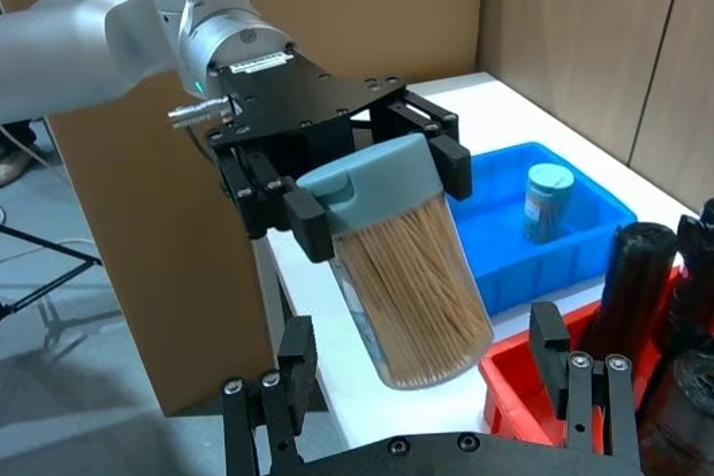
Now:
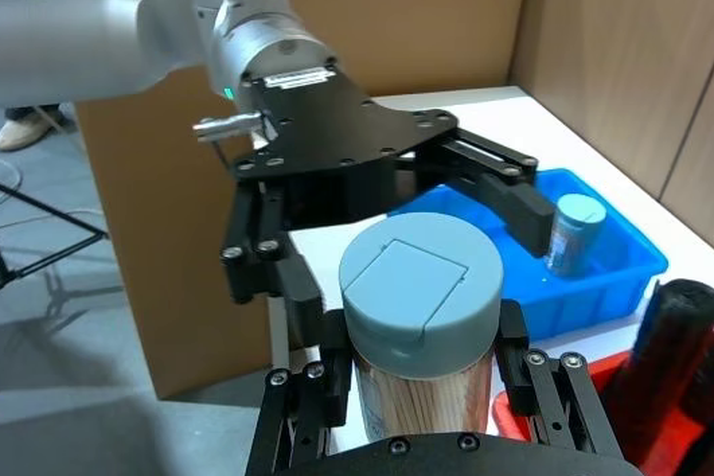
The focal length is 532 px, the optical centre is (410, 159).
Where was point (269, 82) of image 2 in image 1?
[234, 69]
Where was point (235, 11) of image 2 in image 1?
[197, 10]
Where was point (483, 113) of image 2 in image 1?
[452, 100]
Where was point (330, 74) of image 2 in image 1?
[289, 57]
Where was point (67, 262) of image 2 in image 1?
[61, 292]
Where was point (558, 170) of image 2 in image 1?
[528, 143]
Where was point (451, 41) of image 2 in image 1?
[416, 32]
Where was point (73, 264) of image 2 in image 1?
[66, 293]
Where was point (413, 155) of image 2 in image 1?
[368, 117]
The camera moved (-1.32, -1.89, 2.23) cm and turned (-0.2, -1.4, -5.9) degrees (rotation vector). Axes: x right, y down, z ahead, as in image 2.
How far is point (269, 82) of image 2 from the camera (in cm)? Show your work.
In image 1: (234, 69)
Lens distortion: small
Corrected for the turn = (234, 69) rotated by (0.2, 1.4, 5.9) degrees = (258, 51)
Disparity in y = 51 - 82 = -31 px
Pixels from centre = 51 - 159 = -108 px
Depth = (focal length * move down - pixels from centre * move ahead) / disparity = (532 * (-1.89) - (-108) * 2.23) / (-31) = (-1005.48 - (-240.84)) / (-31) = -764.64 / (-31) = 24.7 cm
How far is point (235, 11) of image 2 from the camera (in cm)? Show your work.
In image 1: (197, 10)
Lens distortion: small
Corrected for the turn = (197, 10) rotated by (0.2, 1.4, 5.9) degrees = (228, -11)
Disparity in y = -11 - 11 = -22 px
Pixels from centre = -11 - 159 = -170 px
Depth = (focal length * move down - pixels from centre * move ahead) / disparity = (532 * (-1.89) - (-170) * 2.23) / (-22) = (-1005.48 - (-379.1)) / (-22) = -626.38 / (-22) = 28.5 cm
